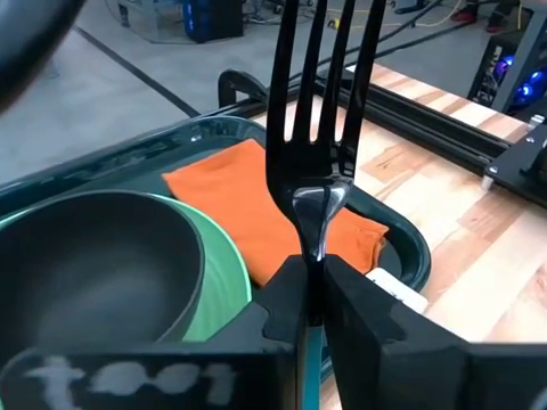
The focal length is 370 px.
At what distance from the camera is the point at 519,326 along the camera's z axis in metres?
0.30

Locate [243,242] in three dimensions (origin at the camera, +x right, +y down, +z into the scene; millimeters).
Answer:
(-28, 35, 352)

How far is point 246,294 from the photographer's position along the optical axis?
0.27m

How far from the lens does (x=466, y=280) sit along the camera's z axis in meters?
0.33

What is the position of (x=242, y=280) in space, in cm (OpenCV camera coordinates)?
(-2.3, 5.7, 27.8)

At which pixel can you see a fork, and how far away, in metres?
(305,165), 0.101 metres

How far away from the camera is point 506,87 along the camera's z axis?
161.7 cm

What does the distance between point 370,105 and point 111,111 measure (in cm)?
207.3

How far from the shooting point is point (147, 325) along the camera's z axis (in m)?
0.26

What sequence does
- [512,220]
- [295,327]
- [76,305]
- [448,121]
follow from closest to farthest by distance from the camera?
[295,327] → [76,305] → [512,220] → [448,121]

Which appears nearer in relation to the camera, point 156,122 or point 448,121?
point 448,121

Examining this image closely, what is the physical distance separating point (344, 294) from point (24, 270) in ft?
0.84

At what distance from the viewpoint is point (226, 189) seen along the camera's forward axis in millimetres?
405

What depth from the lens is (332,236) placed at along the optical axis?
35.2 cm

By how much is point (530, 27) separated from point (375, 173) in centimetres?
151.0

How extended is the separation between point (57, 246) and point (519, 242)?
0.42 metres

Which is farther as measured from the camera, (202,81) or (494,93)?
(202,81)

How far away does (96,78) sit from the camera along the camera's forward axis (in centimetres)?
259.3
